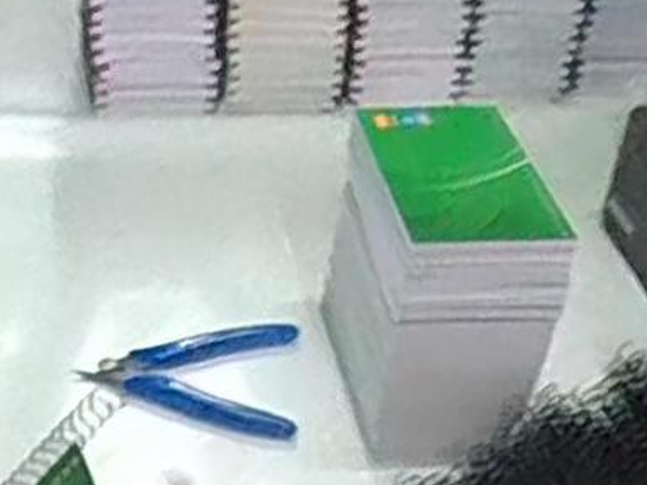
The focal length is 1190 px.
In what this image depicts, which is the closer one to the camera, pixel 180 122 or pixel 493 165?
pixel 493 165

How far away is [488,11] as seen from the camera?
0.884 metres

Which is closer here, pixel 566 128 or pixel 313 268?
pixel 313 268

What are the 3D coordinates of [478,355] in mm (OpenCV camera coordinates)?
(75, 55, 574)

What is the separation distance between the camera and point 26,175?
778mm

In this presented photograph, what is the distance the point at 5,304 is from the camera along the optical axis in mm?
678

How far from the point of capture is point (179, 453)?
23.28 inches

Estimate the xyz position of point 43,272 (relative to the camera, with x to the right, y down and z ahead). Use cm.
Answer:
(-16.7, 1.8, 70.5)

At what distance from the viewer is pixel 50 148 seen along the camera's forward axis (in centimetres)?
80.2

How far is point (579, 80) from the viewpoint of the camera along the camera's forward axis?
37.09 inches

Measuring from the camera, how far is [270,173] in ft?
2.684

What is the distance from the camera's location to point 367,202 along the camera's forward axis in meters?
0.599

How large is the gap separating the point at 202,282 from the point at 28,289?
103 millimetres

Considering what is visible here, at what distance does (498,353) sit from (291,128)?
1.114ft

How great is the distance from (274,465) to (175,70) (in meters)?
0.356

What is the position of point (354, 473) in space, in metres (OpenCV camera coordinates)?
(0.015, 0.117, 0.595)

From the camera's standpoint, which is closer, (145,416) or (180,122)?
(145,416)

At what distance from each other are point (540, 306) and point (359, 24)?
1.198 feet

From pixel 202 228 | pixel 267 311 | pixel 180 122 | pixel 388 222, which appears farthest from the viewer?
pixel 180 122

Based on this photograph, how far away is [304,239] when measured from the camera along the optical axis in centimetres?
75.5

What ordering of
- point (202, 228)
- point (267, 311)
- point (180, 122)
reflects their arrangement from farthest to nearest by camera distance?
1. point (180, 122)
2. point (202, 228)
3. point (267, 311)

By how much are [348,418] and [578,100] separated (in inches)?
16.18
